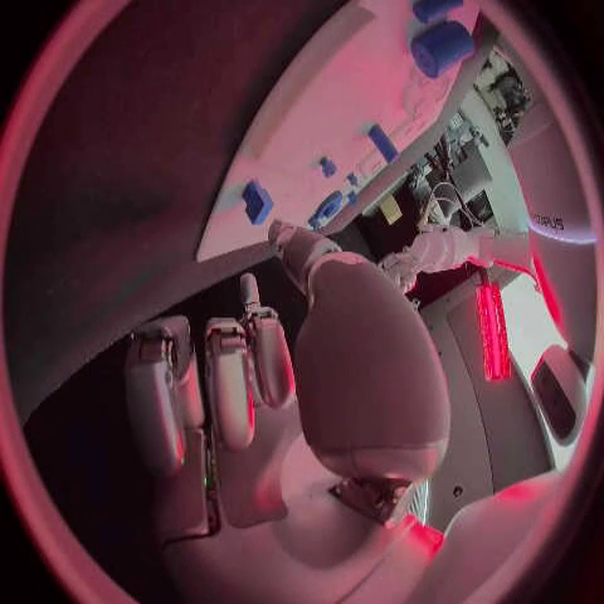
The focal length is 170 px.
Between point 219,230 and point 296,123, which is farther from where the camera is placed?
point 219,230

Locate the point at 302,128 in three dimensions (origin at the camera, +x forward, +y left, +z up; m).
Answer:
(0.096, -0.004, 0.098)

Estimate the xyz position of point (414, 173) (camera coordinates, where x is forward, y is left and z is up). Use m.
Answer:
(1.061, -0.985, 0.872)

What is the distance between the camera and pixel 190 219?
11.8 centimetres

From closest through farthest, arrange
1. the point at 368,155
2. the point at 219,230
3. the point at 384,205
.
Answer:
the point at 219,230 → the point at 368,155 → the point at 384,205

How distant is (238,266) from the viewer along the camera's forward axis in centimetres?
28.4

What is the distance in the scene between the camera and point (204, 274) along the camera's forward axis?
0.216 meters

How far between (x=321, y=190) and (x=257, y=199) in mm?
155

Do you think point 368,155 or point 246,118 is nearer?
point 246,118

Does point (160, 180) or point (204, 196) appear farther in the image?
point (204, 196)

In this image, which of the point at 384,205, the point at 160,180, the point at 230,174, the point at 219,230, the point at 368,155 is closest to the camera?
the point at 160,180

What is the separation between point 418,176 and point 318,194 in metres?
1.435

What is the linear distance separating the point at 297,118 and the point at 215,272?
20.6 cm

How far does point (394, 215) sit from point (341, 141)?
2104 millimetres

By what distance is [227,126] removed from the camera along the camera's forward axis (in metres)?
0.076

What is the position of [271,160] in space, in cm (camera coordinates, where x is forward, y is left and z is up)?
(10.5, 1.9, 8.2)

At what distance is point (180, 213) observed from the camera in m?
0.104

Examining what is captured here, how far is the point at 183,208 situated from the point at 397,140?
1.047ft

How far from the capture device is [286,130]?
0.291ft

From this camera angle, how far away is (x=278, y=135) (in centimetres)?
8.9

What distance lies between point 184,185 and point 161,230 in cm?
3.6

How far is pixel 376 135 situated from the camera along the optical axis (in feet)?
0.440

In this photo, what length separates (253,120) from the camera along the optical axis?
8.3 centimetres
